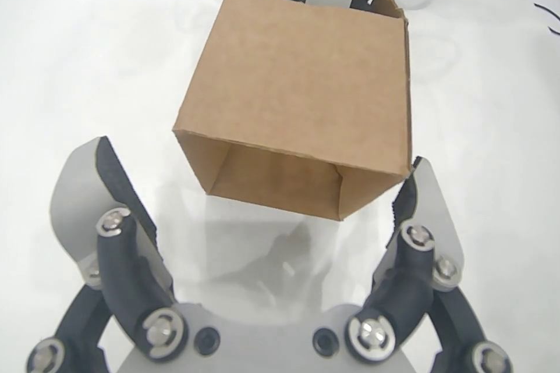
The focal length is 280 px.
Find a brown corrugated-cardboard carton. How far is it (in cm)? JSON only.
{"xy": [295, 114], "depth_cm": 10.6}
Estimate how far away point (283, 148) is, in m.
0.102
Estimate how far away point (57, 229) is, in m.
0.076
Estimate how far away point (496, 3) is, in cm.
26.4
